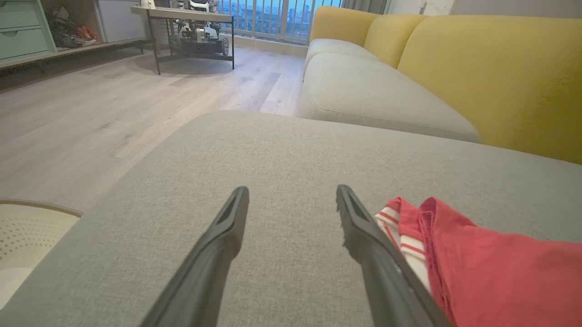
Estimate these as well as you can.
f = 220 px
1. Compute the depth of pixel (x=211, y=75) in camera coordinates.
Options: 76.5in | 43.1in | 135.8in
76.5in
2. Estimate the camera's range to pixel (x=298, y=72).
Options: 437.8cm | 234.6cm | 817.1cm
234.6cm
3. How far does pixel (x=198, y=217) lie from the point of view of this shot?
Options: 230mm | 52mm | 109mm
230mm
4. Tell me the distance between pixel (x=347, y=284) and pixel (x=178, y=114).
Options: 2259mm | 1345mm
1345mm
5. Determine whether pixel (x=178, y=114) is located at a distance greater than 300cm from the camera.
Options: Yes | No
No
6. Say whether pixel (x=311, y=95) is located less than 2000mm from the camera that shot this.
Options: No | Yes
Yes
